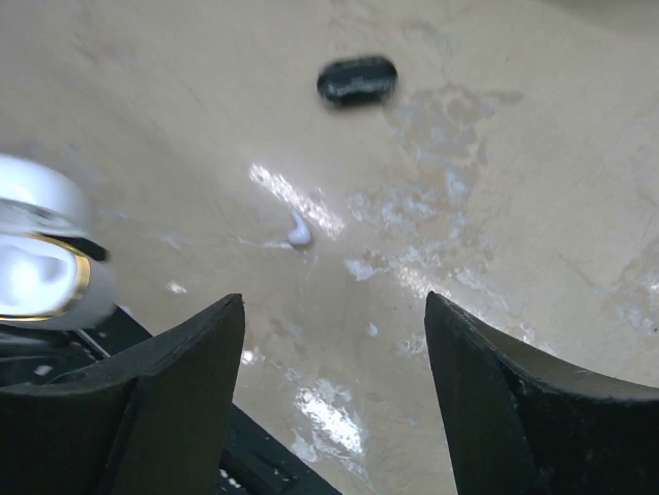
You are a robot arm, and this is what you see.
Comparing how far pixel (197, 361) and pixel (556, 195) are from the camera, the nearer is pixel (197, 361).
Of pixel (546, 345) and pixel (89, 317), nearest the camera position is pixel (89, 317).
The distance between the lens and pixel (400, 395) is 0.296 m.
